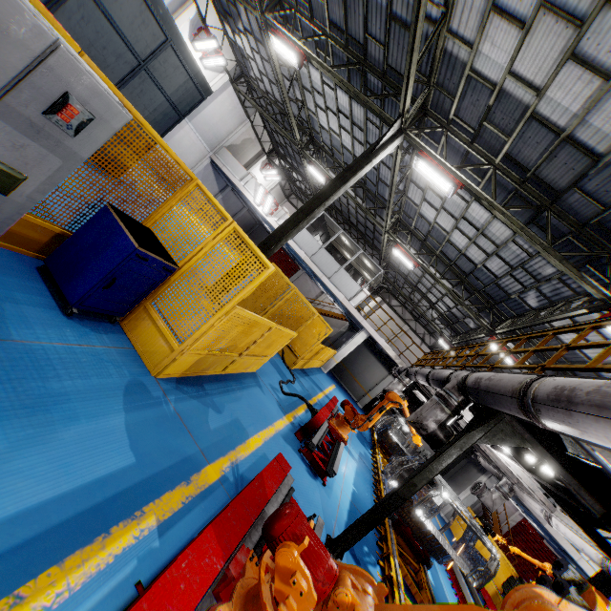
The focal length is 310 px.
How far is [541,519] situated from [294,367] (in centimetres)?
1579

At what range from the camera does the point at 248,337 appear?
18.5 ft

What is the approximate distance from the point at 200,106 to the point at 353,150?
12.2 metres

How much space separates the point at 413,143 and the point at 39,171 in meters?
9.82

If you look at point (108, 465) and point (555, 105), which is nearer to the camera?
point (108, 465)

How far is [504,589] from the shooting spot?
2.06m

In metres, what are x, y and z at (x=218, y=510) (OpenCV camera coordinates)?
(-0.98, 2.30, 3.43)

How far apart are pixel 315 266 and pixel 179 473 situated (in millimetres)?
18085

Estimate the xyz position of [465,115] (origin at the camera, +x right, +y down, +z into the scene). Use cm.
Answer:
(459, -547, 877)

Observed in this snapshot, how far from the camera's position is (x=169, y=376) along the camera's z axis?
450 cm

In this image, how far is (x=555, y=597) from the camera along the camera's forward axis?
5.98ft

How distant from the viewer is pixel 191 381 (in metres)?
4.98

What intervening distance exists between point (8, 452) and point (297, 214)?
8.75 meters

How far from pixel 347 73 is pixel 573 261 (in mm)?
10248

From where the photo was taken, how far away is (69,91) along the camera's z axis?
2.32 m

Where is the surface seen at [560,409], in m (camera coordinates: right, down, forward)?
(2.09, 0.85, 2.51)

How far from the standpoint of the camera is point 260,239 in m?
35.5

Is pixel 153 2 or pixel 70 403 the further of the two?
pixel 153 2

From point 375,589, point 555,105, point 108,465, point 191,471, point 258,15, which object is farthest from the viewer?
point 258,15

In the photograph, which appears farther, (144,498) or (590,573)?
(590,573)

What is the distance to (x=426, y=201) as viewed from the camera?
1360 centimetres

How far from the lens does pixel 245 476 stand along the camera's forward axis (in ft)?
14.2

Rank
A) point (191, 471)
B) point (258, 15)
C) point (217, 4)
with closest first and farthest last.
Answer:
point (191, 471) < point (258, 15) < point (217, 4)
